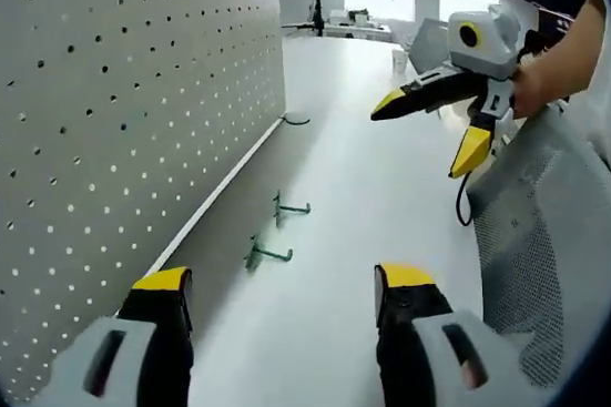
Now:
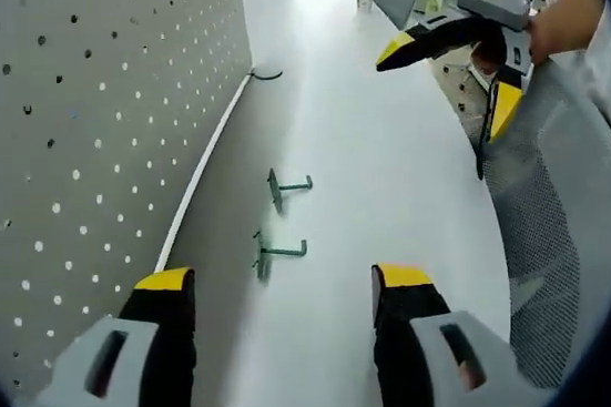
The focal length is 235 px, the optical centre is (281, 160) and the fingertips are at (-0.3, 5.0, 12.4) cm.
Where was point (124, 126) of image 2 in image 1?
[157, 146]
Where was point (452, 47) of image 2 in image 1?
[445, 101]
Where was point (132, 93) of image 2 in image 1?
[166, 122]
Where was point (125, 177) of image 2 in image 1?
[148, 185]
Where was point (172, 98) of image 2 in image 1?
[199, 132]
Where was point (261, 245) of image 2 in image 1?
[254, 245]
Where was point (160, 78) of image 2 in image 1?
[190, 115]
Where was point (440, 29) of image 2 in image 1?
[432, 85]
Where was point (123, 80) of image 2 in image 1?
[160, 111]
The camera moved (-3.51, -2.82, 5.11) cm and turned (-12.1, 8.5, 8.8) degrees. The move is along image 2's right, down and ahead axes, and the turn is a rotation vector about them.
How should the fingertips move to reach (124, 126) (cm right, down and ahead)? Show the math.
In image 1: (157, 146)
Lens distortion: too large to triangulate
Depth by eye ~ 14.1 cm
Right of the camera ~ -11.3 cm
Down from the camera ~ -2.4 cm
From the fingertips = (right, down, depth) - fingertips = (-11.3, -2.4, 14.1) - (-0.3, 5.0, 12.4) = (-11.0, -7.4, 1.7) cm
Would the fingertips close on that exact spot? no
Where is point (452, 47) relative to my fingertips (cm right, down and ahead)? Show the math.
In image 1: (445, 101)
Lens distortion: too large to triangulate
Depth by eye ~ 16.3 cm
Right of the camera ~ 16.8 cm
Down from the camera ~ -11.0 cm
From the fingertips = (right, down, depth) - fingertips = (16.8, -11.0, 16.3) - (-0.3, 5.0, 12.4) = (17.1, -16.0, 3.9) cm
Would the fingertips close on that exact spot? no
